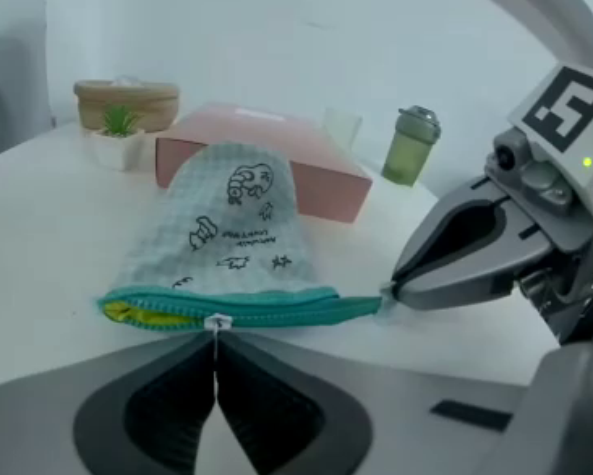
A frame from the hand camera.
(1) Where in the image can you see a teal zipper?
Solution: (297, 310)
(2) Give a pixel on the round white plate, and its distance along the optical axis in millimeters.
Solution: No round white plate visible.
